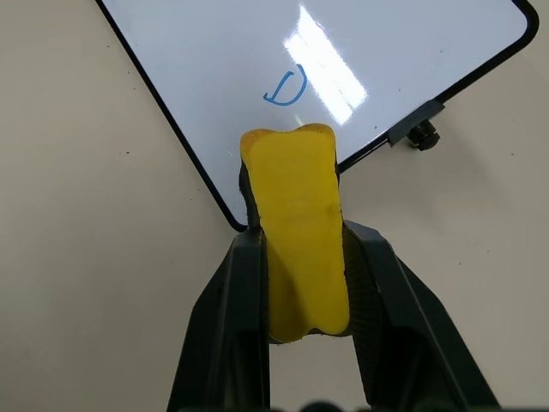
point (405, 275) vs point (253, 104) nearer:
Point (405, 275).
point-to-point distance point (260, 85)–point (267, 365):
186 mm.
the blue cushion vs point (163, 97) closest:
No blue cushion in view.
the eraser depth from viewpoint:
88 mm.
